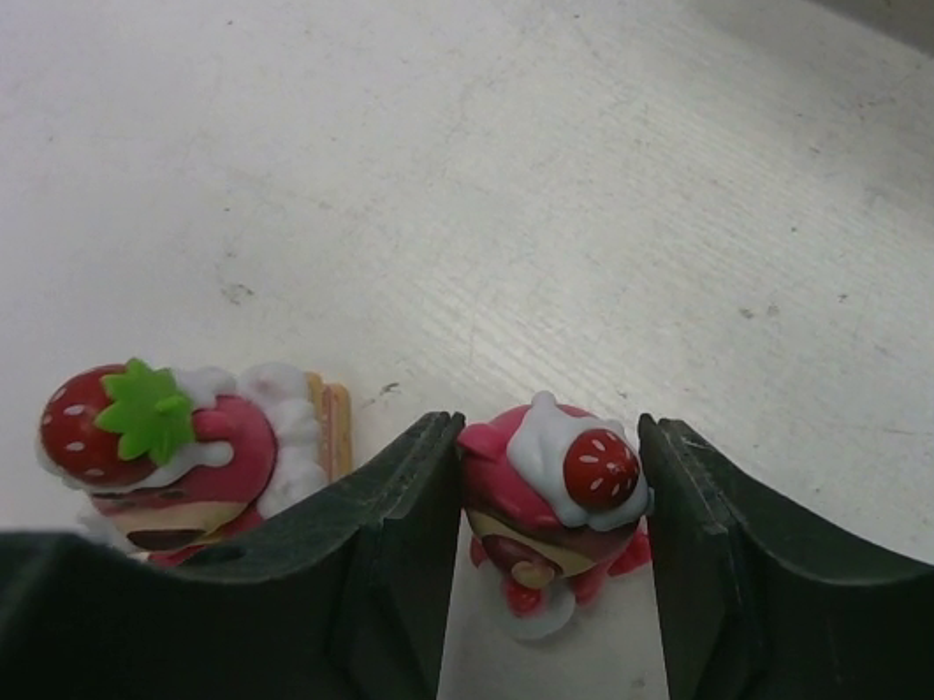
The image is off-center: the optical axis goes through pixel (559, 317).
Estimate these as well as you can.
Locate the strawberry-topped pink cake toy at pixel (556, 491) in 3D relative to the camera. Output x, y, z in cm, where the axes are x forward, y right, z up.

11.6, 0.0, -2.9

